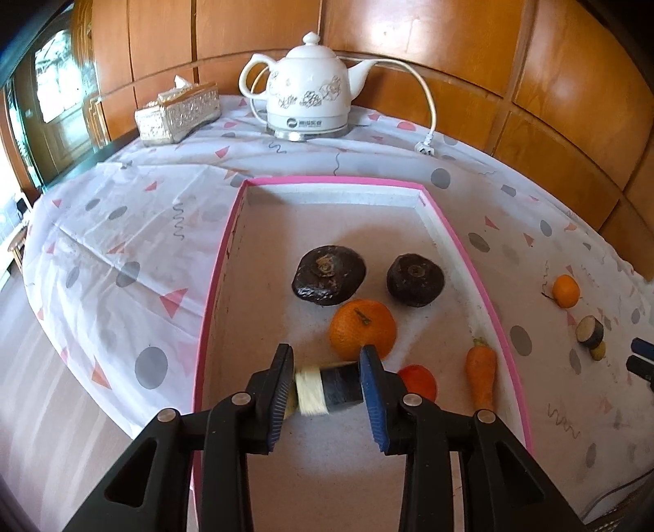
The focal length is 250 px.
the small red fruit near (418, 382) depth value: 12 centimeters
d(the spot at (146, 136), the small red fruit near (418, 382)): 61 centimeters
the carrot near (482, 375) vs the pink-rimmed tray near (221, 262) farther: the pink-rimmed tray
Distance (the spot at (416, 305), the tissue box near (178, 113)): 52 centimeters
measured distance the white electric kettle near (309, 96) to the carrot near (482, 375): 40 centimeters
